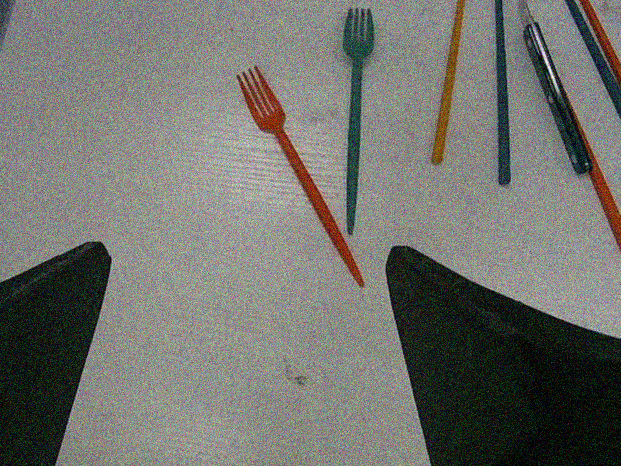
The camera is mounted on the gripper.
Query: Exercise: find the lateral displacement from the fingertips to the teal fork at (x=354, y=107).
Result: 71 mm right.
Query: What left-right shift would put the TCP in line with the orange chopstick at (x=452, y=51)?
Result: 145 mm right.
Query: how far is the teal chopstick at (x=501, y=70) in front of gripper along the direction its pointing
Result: 215 mm.
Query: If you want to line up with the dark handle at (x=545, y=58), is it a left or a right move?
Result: Right.
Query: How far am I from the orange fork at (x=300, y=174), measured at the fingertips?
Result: 201 mm.
